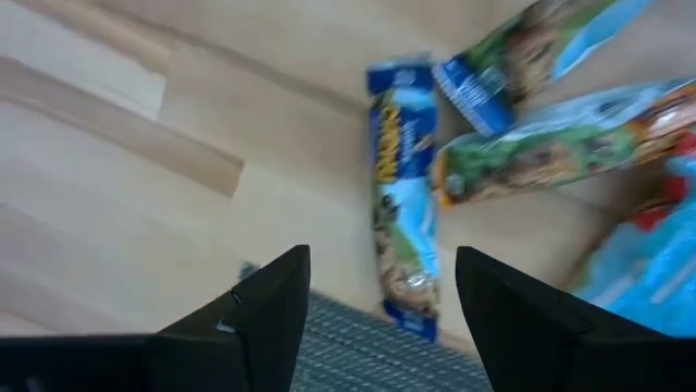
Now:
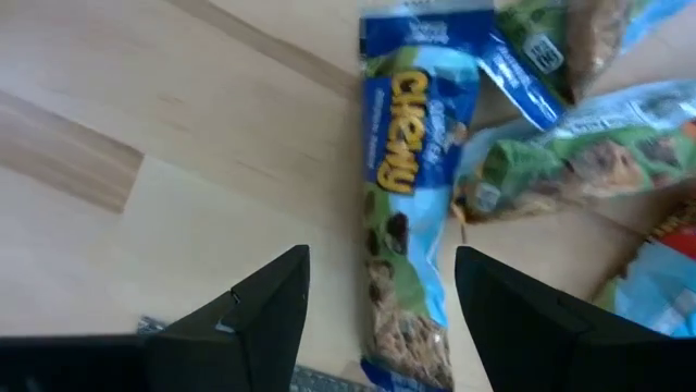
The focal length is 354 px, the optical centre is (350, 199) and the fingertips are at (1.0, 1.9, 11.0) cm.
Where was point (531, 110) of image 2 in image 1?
[483, 122]
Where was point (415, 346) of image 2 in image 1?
[411, 288]
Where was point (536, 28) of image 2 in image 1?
[485, 63]
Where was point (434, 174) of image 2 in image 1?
[409, 170]
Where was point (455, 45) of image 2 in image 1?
[417, 86]
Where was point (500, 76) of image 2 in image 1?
[461, 99]
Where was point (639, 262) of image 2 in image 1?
[612, 237]
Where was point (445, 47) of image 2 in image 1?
[412, 88]
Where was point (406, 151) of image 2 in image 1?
[390, 155]
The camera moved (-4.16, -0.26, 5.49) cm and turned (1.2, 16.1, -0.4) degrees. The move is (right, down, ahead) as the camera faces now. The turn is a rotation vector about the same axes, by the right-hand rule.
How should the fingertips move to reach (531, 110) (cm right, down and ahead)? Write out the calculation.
Match in image 1: (483, 122)
Lens distortion: small
With the camera's turn undone = (483, 122) rotated by (-1.2, -16.1, 0.4) degrees = (378, 135)
Disparity in x = 378 − 531 = -153 px
Pixels from centre = 378 − 350 = 28 px
Depth = (focal length × move right − pixels from centre × move ahead) ÷ disparity = (354 × (-4.16) − 28 × 5.49) ÷ (-153) = (-1472.64 − 153.72) ÷ (-153) = -1626.36 ÷ (-153) = 10.6 cm
Right of the camera = (x − centre x) × depth ÷ focal length = (531 − 350) × 10.6 ÷ 354 = 5.4 cm
Down from the camera = (y − centre y) × depth ÷ focal length = (110 − 199) × 10.6 ÷ 354 = -2.7 cm
From the fingertips = (right, down, depth) − fingertips = (5.4, -2.7, 10.6) − (1.0, 1.9, 11.0) = (4.4, -4.6, -0.4) cm
Between the fingers? no
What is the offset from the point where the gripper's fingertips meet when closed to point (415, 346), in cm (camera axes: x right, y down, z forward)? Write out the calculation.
Match in image 1: (411, 288)
Lens distortion: small
With the camera's turn undone = (411, 288) rotated by (-1.2, -16.1, 0.4) degrees = (310, 295)
Disparity in x = 310 − 415 = -105 px
Pixels from centre = 310 − 350 = -40 px
Depth = (focal length × move right − pixels from centre × move ahead) ÷ disparity = (354 × (-4.16) − (-40) × 5.49) ÷ (-105) = (-1472.64 − (-219.6)) ÷ (-105) = -1253.04 ÷ (-105) = 11.9 cm
Right of the camera = (x − centre x) × depth ÷ focal length = (415 − 350) × 11.9 ÷ 354 = 2.2 cm
Down from the camera = (y − centre y) × depth ÷ focal length = (346 − 199) × 11.9 ÷ 354 = 4.9 cm
From the fingertips = (right, down, depth) − fingertips = (2.2, 4.9, 11.9) − (1.0, 1.9, 11.0) = (1.2, 3.0, 0.9) cm
Between the fingers? no
